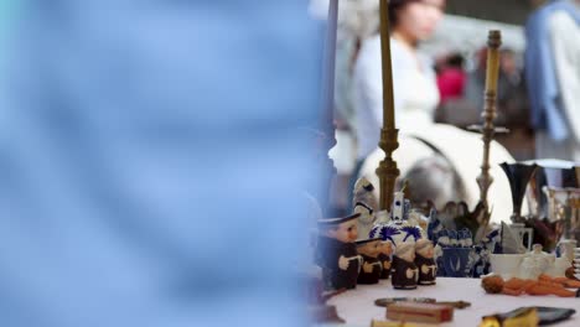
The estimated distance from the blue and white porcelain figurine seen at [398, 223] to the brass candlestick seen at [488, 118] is 1.01 m.
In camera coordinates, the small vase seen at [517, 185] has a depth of 3.62 m.
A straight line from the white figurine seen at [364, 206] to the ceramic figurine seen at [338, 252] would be 0.28 m long.
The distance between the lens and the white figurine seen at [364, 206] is 3.02 m.
